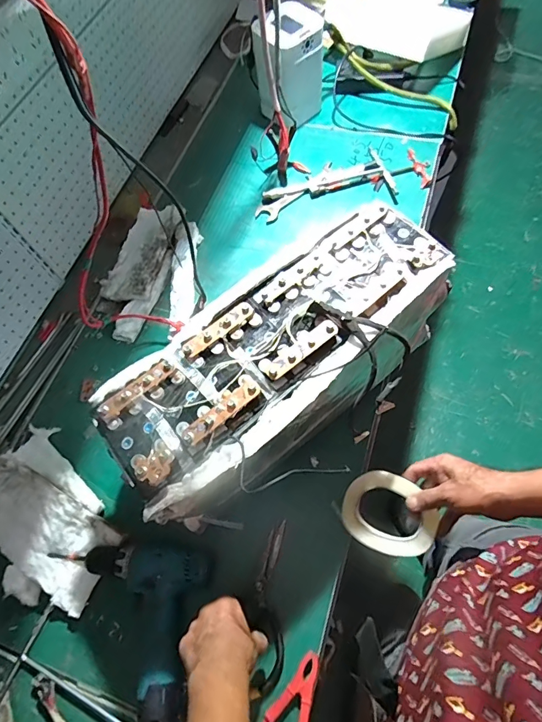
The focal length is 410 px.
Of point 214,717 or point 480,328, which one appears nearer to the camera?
point 214,717

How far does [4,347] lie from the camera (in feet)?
2.683

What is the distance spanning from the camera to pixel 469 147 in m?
1.975

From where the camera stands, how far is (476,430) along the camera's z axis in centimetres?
143.4

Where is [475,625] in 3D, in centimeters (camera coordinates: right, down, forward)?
(16.3, 21.1, 32.6)

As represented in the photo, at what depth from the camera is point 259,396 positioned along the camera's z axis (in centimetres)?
49.7

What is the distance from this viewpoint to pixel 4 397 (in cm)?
81.9

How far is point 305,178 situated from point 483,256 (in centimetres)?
115.9

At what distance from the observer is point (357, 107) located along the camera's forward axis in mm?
998

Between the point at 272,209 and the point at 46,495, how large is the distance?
69.9 centimetres

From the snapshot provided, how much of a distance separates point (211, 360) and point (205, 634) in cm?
31.5

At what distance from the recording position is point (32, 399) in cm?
81.2

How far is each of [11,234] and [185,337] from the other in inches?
18.88

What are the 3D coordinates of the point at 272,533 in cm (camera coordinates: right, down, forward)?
(0.2, 26.4, 62.6)

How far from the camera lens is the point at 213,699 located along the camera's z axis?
0.363 m

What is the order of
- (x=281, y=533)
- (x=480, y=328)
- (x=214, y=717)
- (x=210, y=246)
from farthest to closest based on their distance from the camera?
(x=480, y=328) → (x=210, y=246) → (x=281, y=533) → (x=214, y=717)

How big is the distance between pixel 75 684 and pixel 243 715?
1.166 ft

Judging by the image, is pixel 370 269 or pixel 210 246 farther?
pixel 210 246

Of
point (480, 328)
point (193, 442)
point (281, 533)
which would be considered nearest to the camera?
point (193, 442)

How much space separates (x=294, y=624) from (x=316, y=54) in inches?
43.76

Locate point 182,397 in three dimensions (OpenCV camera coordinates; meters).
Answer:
(-0.110, 0.045, 0.508)

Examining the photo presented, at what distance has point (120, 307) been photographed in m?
0.846

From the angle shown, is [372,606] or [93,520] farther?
[372,606]
